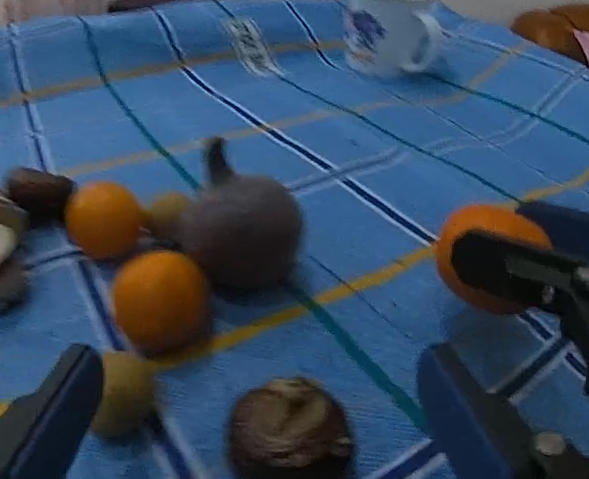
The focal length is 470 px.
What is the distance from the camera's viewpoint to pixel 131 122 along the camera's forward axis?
325 mm

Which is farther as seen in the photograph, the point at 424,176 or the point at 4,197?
the point at 424,176

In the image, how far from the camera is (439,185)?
0.27 metres

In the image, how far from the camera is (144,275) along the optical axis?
6.16 inches

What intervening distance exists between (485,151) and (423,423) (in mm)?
237

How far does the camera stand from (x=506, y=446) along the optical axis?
0.07 metres

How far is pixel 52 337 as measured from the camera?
163 millimetres

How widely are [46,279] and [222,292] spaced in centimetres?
8.2

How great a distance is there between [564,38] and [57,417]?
105.69 inches

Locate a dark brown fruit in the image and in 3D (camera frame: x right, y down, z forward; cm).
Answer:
[292, 440], at (0.0, 5.6, 12.0)

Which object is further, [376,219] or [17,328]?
[376,219]

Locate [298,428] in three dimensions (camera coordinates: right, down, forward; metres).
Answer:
(0.002, 0.053, 0.123)

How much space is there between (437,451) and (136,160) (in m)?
0.24

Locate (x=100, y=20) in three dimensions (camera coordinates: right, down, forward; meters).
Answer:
(-0.191, -0.218, 0.395)

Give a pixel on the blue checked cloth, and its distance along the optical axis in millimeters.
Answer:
(348, 133), 320 millimeters

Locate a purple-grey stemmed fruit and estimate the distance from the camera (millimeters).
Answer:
(246, 231), 173 millimeters

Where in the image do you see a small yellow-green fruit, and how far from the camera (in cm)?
(122, 394), 12.8 cm

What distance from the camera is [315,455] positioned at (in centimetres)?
11.8

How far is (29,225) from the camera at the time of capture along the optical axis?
0.22 metres

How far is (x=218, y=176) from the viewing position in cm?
18.0

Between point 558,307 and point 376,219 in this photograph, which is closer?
point 558,307
